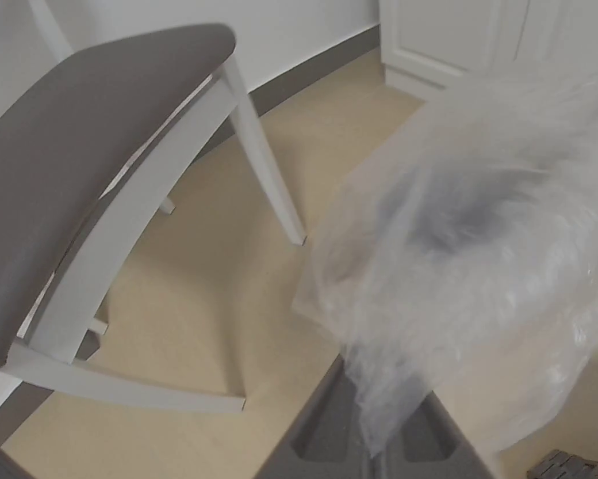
- Check which of pixel (174, 392) and pixel (171, 236) is farther from the camera.
- Pixel (171, 236), it's more distant.
- Depth estimate for pixel (169, 12), please. No need to be exact.
- Roughly 21 in from the viewpoint.
- Judge whether pixel (398, 84) lies more than 60 in away from the camera.
- Nope.
- Who's farther from the camera here, pixel (319, 218) or pixel (180, 357)?
- I think pixel (319, 218).
